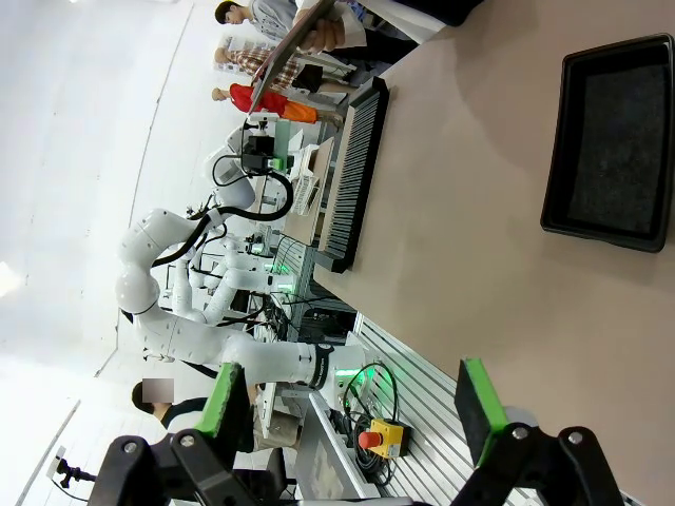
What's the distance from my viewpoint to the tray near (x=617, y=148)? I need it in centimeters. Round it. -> Roughly 26 centimeters.
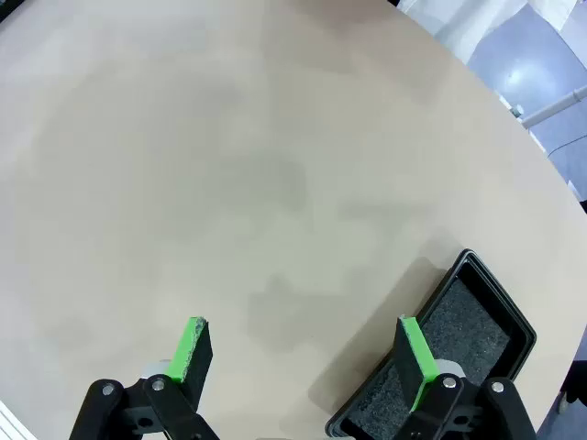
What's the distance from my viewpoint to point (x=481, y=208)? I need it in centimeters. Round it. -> Roughly 29 centimeters.
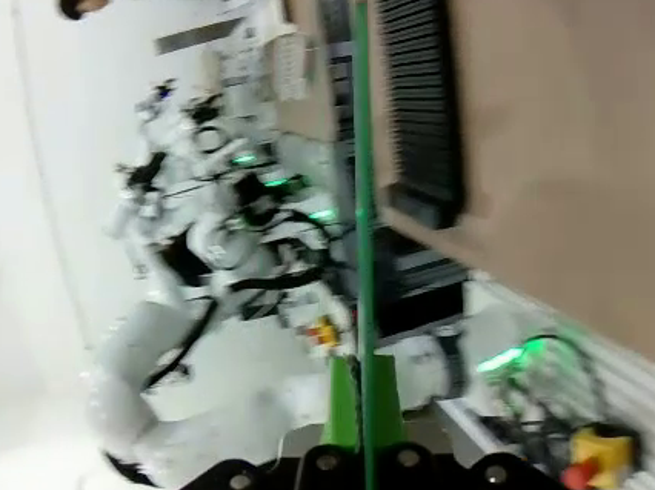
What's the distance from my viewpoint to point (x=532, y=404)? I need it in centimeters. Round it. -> Roughly 86 centimeters.
